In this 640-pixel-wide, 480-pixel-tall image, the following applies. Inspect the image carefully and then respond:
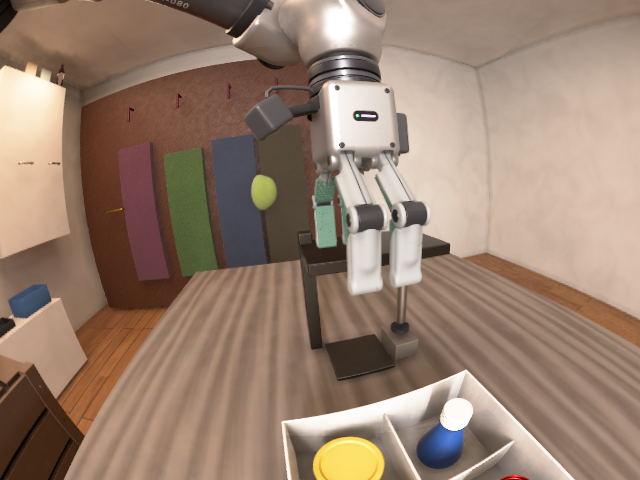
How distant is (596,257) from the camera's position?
1.296m

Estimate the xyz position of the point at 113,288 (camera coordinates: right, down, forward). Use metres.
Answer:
(-2.179, 0.512, 1.972)

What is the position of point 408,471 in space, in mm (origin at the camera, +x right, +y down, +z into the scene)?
(76, 200, 140)

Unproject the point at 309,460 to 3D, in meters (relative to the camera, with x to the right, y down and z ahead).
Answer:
(-0.011, 0.231, 0.190)

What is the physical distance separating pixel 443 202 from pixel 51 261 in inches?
166.12

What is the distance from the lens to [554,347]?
263mm

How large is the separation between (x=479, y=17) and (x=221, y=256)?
130.22 inches

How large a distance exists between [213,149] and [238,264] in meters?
1.011

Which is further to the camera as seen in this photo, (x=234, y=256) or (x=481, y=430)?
(x=234, y=256)

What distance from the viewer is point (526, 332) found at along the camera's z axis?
326 mm

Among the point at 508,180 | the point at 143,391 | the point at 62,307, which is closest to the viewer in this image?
the point at 143,391

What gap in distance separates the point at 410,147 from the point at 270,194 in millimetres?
1587

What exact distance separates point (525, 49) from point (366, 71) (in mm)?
3289

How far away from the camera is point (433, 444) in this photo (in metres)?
0.162

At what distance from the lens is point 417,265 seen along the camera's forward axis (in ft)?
0.518

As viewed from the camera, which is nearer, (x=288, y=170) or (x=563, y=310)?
(x=563, y=310)

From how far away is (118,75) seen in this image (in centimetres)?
167.8

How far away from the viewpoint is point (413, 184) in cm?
255.1

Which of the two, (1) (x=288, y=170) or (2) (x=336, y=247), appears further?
(1) (x=288, y=170)

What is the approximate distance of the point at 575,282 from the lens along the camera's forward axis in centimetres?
155.2

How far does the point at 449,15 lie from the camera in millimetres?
1387

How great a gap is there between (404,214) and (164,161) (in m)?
2.250

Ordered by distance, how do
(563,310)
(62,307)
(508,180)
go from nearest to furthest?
1. (563,310)
2. (62,307)
3. (508,180)
